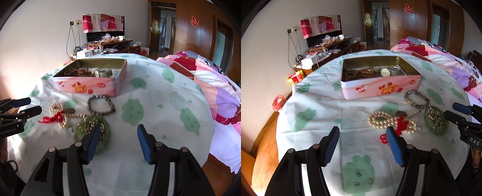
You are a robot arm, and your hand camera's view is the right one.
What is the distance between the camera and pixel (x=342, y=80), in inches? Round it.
Around 8 in.
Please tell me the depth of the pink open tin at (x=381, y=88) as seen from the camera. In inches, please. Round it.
The depth is 8 in.
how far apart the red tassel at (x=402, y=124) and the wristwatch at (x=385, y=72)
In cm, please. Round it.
Approximately 16 cm.
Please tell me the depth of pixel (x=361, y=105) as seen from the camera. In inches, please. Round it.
It's 8 in away.
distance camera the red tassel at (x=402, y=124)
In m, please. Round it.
The depth is 0.14 m.
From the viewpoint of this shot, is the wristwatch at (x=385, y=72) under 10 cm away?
no
